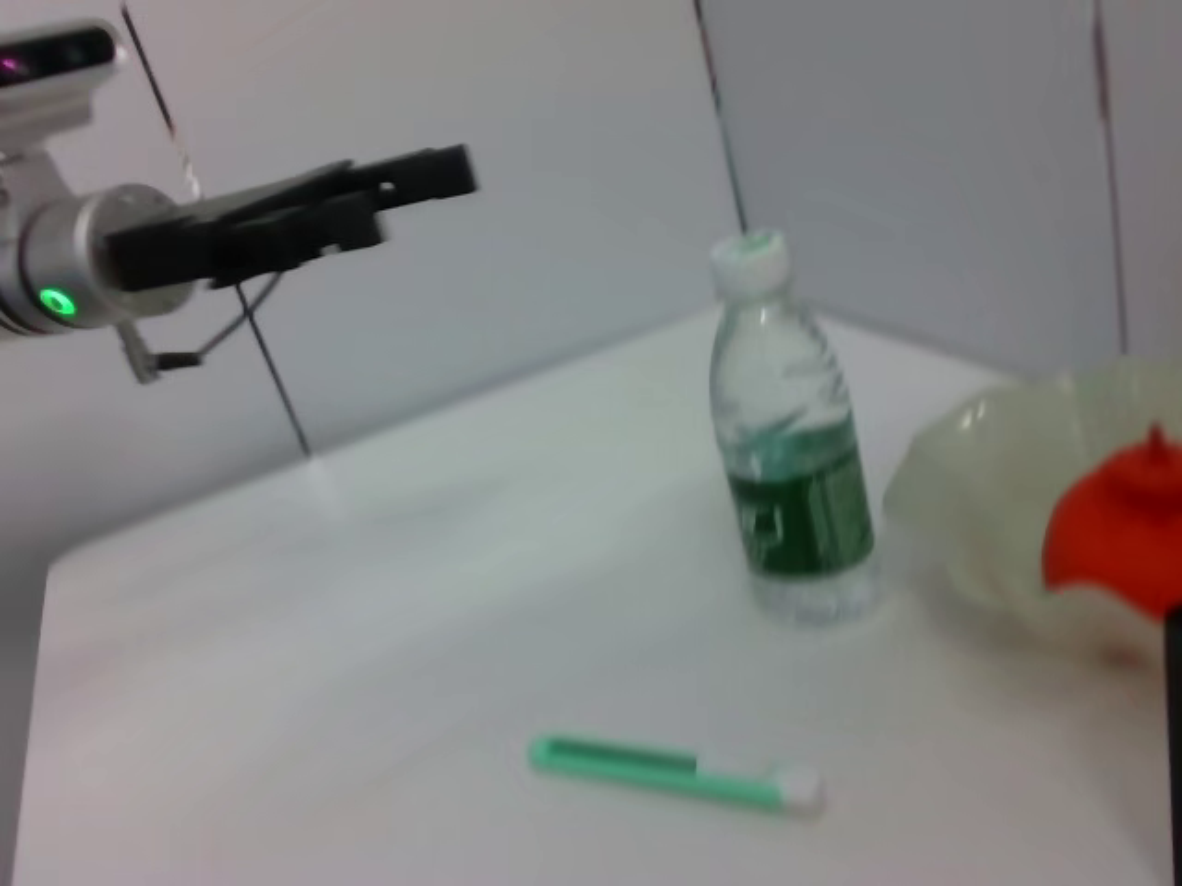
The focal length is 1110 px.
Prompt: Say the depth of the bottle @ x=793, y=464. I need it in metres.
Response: 0.470 metres.

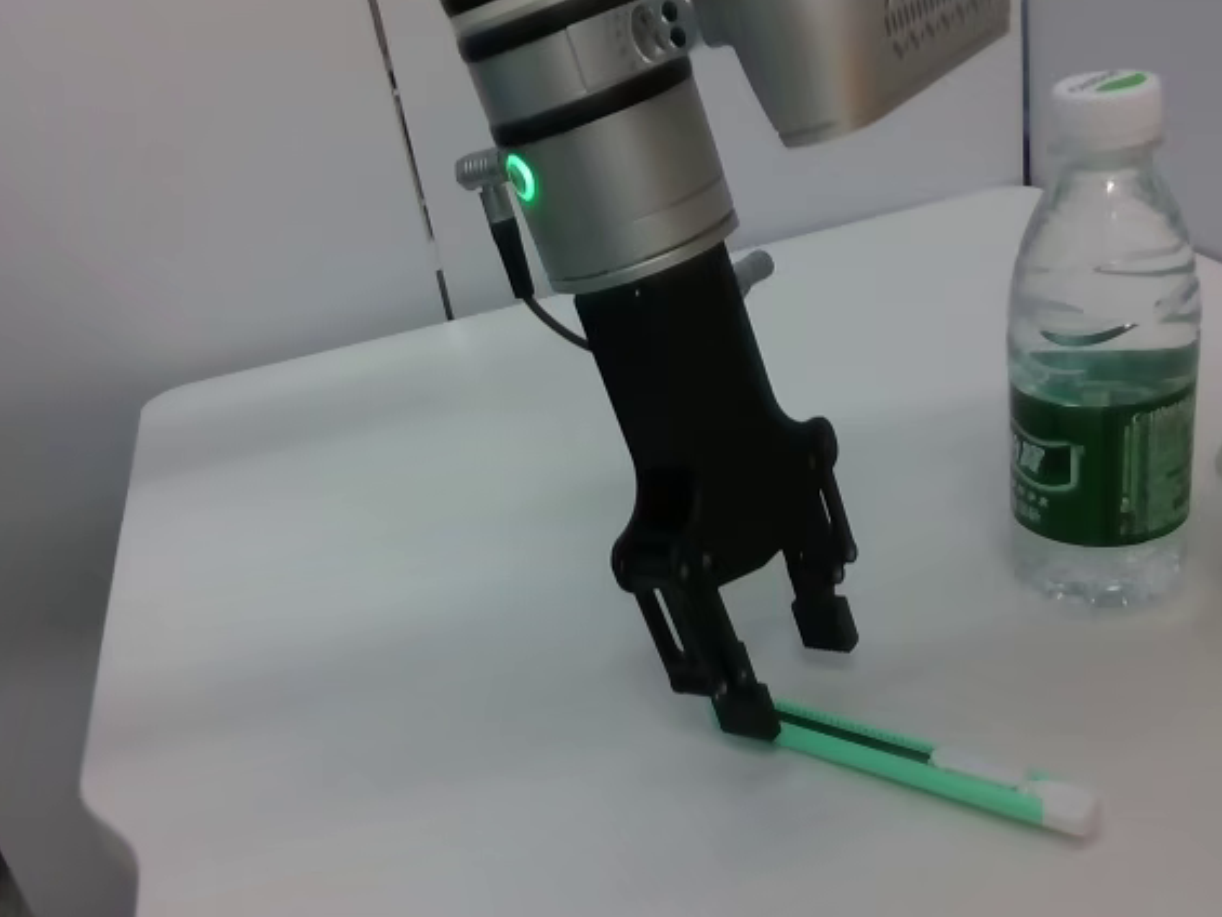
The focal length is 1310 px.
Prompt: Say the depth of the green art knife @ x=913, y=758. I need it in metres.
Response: 0.403 metres.

